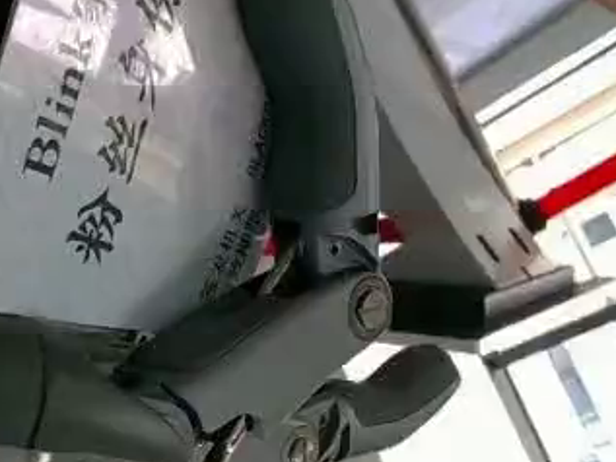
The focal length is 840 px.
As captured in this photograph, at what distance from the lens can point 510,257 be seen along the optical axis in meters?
1.292

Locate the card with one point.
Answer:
(117, 70)

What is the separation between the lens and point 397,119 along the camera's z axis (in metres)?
1.277

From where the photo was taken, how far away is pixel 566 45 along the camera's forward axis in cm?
366.9

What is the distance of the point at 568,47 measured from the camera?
144.21 inches
